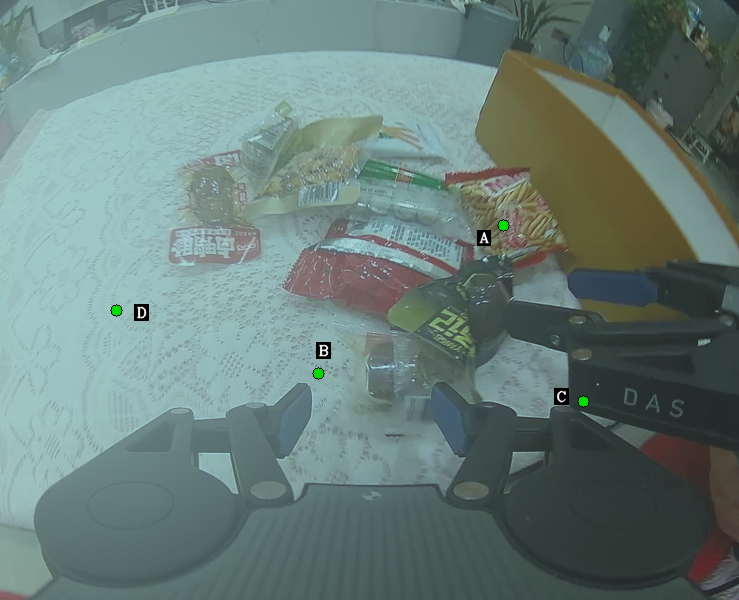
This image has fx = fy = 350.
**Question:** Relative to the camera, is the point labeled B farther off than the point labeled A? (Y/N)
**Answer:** N.

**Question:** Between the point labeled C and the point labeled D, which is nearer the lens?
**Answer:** point labeled C

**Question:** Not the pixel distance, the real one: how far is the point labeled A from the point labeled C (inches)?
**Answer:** 7.0

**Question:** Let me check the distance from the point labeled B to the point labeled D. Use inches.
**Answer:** 6.2

